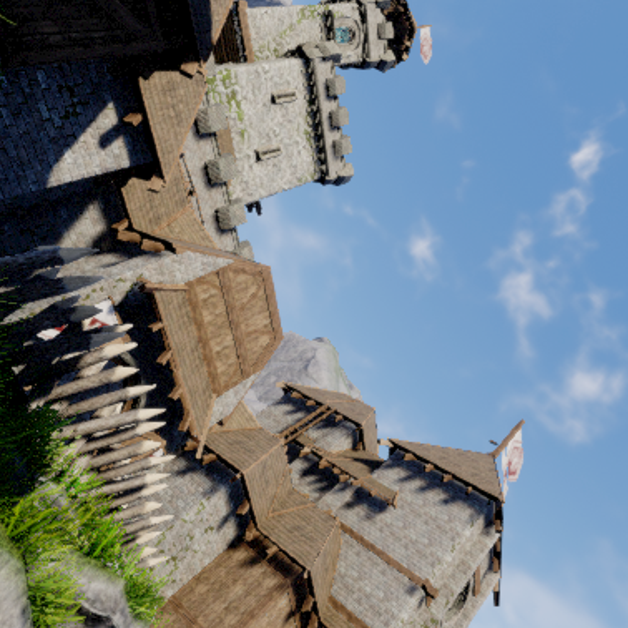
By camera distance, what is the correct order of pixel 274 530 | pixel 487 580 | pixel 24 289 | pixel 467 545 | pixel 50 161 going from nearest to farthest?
pixel 24 289 → pixel 50 161 → pixel 274 530 → pixel 467 545 → pixel 487 580

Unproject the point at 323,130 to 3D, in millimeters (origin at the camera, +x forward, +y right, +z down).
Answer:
(44538, 972, -15627)

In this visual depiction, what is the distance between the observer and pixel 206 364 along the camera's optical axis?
18755 millimetres

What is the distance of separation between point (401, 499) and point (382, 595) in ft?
15.9

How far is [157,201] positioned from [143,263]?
3949 millimetres

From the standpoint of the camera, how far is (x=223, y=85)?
38.0m

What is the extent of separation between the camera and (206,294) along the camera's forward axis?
59.1 ft

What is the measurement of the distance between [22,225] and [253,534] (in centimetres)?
1375

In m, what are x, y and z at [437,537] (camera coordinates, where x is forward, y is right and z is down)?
(24.20, 5.74, 10.07)

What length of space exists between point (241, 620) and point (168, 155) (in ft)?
50.8

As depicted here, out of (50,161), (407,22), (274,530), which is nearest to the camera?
(50,161)

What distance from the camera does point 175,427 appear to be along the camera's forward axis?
61.2 ft

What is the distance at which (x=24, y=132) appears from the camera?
13.3 m

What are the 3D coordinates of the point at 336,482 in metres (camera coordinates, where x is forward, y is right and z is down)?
(28.05, 1.36, 8.57)

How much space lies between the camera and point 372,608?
22093 millimetres

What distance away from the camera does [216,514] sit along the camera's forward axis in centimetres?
2117

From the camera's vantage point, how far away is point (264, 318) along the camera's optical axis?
2000 cm

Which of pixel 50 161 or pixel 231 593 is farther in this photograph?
pixel 231 593

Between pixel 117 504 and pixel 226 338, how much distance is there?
785 cm

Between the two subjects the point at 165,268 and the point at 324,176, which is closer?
the point at 165,268

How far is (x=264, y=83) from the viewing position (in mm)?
40126

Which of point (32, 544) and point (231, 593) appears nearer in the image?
point (32, 544)

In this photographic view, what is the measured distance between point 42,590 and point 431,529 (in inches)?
799
